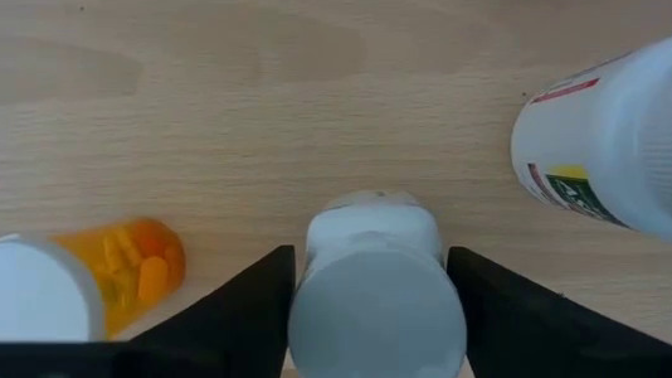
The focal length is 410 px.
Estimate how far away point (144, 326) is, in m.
0.181
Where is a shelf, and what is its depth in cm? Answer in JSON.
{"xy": [313, 81], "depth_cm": 16.7}
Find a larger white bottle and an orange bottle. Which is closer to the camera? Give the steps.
Larger white bottle: at (641, 137), depth ≈ 8.7 cm
Orange bottle: at (56, 277), depth ≈ 11.2 cm
Compare the depths: 8.7 < 11.2
Answer: larger white bottle
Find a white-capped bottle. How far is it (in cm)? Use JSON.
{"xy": [374, 308], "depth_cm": 8.5}
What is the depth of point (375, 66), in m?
0.164
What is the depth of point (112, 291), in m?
0.125
